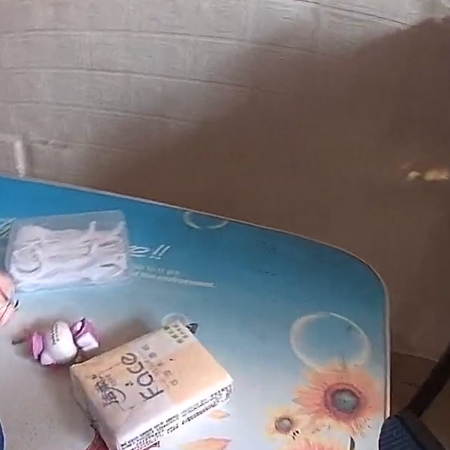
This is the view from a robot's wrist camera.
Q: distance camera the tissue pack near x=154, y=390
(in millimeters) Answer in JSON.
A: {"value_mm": 196}
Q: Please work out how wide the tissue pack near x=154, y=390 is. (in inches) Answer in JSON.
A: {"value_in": 2.5}
